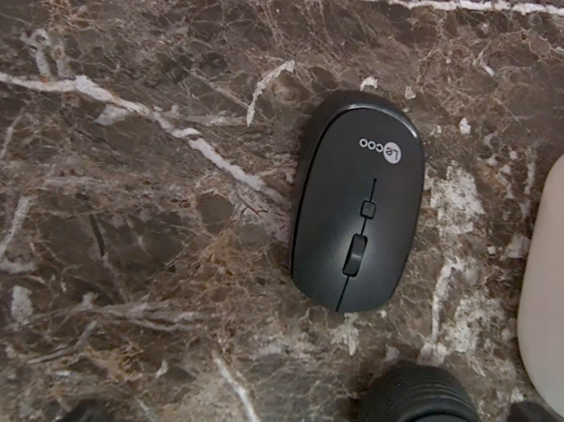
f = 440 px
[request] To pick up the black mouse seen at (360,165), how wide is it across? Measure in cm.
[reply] Best guess: 5.5 centimetres.
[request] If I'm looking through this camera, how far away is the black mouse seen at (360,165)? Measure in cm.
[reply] Around 19.2 centimetres.
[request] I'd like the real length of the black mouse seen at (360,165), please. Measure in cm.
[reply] around 9.1 centimetres
